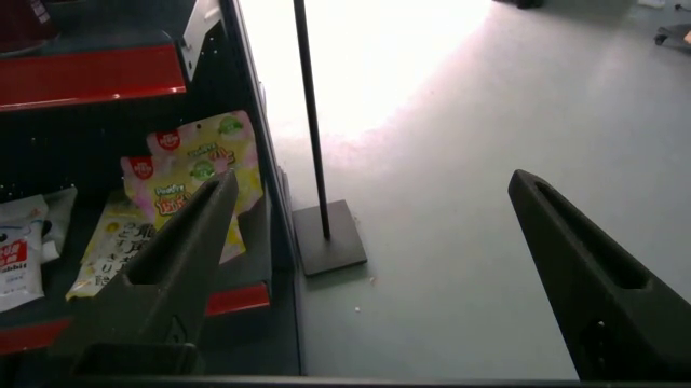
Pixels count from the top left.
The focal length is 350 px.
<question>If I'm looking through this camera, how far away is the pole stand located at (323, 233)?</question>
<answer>128 cm.</answer>
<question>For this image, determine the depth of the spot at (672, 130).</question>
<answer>180 cm.</answer>
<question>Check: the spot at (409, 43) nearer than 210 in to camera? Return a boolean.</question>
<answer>True</answer>
